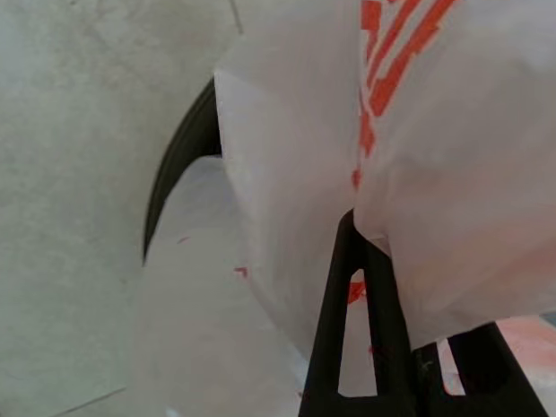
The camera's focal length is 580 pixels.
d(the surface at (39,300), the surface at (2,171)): 11 centimeters
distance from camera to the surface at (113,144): 52 centimeters
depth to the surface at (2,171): 50 centimeters
